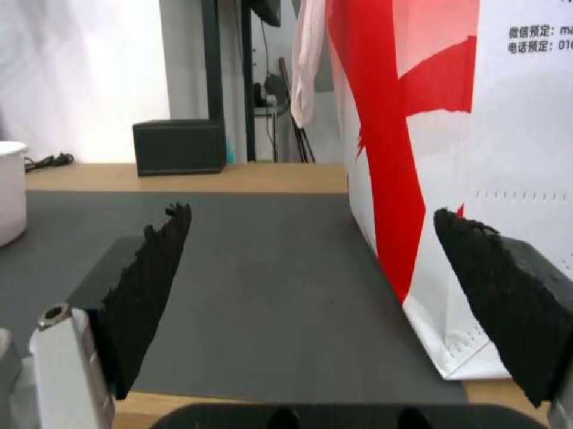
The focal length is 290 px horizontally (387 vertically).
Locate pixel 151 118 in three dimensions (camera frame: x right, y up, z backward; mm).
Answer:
(-395, 213, -844)

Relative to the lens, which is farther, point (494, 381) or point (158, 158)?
point (158, 158)

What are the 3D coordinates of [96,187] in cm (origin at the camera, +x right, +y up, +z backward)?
(-40.8, 4.4, -62.0)

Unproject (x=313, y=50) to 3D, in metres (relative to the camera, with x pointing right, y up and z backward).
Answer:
(0.023, 0.109, -0.255)

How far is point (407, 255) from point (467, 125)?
0.266ft

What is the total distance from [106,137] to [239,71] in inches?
30.84

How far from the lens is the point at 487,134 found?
0.576 ft

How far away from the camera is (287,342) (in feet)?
0.852

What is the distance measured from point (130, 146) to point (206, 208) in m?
0.517

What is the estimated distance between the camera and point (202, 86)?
1.024 metres

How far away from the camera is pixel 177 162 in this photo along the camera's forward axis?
2.358ft

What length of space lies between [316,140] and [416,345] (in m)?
2.810

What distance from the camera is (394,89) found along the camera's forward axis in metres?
0.203

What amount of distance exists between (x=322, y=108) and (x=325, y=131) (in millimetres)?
176

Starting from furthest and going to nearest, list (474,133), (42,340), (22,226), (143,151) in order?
(143,151) → (22,226) → (474,133) → (42,340)

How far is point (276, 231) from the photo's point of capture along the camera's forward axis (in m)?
0.436

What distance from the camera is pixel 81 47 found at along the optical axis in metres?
0.810

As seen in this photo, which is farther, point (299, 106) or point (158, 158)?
point (158, 158)

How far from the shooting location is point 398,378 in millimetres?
229

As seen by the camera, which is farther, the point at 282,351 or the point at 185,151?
the point at 185,151

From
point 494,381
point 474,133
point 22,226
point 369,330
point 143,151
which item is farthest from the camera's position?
point 143,151

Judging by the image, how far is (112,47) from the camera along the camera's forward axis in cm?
80.3

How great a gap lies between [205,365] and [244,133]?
1.433 metres
